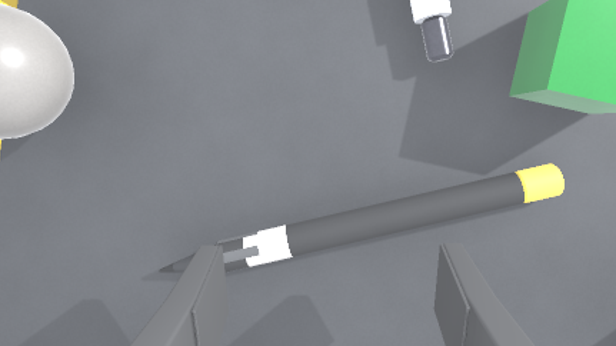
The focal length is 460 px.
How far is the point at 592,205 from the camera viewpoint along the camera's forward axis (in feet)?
0.509

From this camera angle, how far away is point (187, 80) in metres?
0.160

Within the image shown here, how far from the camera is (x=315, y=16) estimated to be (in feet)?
0.509

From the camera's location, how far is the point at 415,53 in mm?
154

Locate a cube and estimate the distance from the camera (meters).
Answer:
(590, 52), 0.123 meters

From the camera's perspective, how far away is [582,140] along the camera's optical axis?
0.153 metres

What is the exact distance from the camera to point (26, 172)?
0.167 m

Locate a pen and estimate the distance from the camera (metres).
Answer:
(386, 218), 0.150 metres

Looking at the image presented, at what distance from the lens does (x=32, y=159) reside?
16.7 cm

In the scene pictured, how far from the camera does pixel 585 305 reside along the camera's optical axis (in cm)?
15.9

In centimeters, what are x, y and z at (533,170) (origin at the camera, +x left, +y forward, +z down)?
(-7.5, 14.8, -0.1)

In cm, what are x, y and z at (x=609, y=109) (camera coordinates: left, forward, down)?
(-9.2, 13.4, -1.9)
